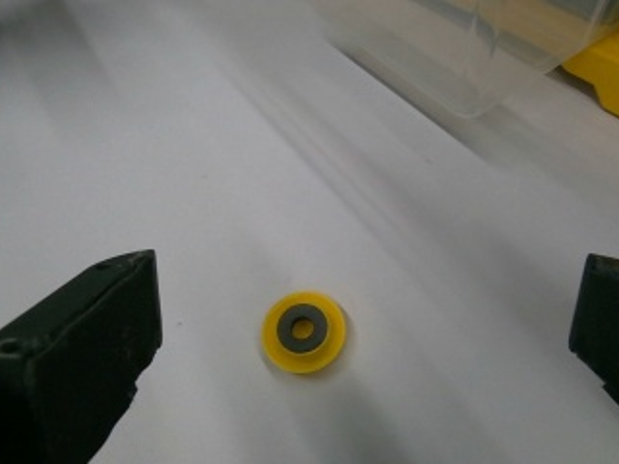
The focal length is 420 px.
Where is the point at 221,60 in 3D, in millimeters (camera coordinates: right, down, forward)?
(-53, -103, 253)

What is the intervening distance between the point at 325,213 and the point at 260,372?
70mm

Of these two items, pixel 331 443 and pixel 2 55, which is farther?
pixel 2 55

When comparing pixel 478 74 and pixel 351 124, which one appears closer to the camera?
pixel 478 74

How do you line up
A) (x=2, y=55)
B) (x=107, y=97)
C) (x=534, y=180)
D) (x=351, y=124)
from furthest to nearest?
(x=2, y=55), (x=107, y=97), (x=351, y=124), (x=534, y=180)

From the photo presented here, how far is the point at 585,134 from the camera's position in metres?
0.18

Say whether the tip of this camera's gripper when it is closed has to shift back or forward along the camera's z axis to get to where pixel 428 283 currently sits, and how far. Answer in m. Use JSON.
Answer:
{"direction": "forward", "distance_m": 0.044}

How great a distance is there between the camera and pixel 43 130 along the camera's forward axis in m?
0.24

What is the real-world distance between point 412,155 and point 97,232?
0.15m

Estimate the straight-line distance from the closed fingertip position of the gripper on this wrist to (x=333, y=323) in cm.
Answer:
4.4

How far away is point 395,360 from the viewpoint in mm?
143

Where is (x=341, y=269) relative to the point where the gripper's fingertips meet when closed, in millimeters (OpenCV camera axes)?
(0, 8, 53)

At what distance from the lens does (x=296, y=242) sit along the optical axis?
0.574ft

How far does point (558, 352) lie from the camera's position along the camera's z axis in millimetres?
136

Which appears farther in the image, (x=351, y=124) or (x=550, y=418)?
(x=351, y=124)

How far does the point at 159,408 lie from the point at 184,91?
17.2cm

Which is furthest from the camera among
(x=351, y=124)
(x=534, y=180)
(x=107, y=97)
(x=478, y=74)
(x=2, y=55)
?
(x=2, y=55)

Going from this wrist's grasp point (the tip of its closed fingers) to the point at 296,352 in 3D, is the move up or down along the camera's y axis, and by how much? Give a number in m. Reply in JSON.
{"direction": "down", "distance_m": 0.035}

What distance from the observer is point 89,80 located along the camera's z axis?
0.856 feet

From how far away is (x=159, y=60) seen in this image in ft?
0.86

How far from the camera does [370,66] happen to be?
9.07 inches

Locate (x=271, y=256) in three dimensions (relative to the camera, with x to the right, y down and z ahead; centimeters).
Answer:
(-1.5, 1.0, 17.3)

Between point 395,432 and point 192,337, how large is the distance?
3.14 inches

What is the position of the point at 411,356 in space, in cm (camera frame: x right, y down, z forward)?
(3.5, 4.3, 14.3)

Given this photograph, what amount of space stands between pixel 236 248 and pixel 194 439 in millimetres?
73

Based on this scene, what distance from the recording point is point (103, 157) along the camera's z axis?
8.70 inches

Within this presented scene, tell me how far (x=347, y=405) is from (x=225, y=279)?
68mm
